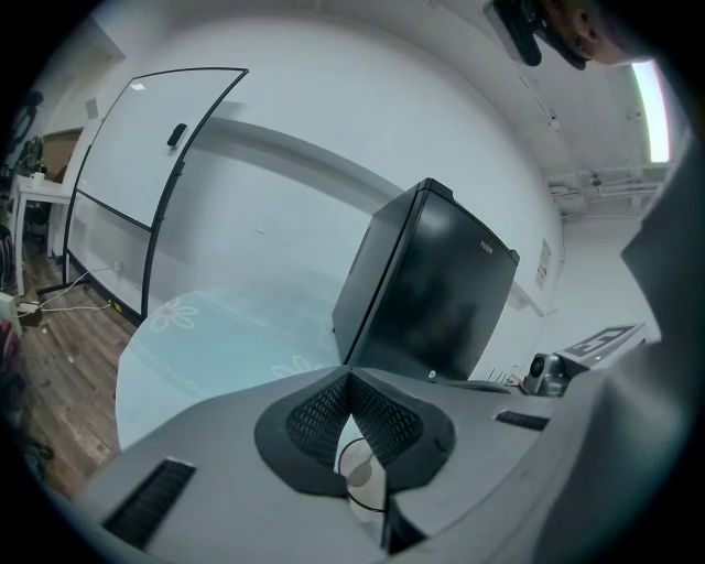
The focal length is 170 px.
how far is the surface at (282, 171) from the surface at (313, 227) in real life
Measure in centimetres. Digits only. 35.9
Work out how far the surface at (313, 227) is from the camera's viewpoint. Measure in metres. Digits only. 0.846
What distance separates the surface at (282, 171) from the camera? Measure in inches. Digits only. 29.8
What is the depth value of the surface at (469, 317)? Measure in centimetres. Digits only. 35.5
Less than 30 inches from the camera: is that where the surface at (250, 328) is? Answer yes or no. yes
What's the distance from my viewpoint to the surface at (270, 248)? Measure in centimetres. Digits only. 81.9
